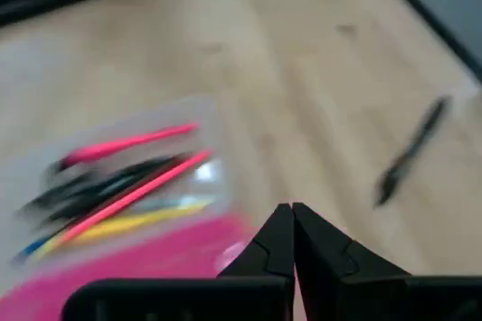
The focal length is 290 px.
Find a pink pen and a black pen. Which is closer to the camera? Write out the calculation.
Pink pen: pixel (91, 153), depth ≈ 30.6 cm
Black pen: pixel (392, 176), depth ≈ 26.4 cm
Depths: 26.4 < 30.6
Closer: black pen
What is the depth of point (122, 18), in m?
0.449
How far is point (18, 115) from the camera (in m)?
0.381
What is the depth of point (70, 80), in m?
0.398
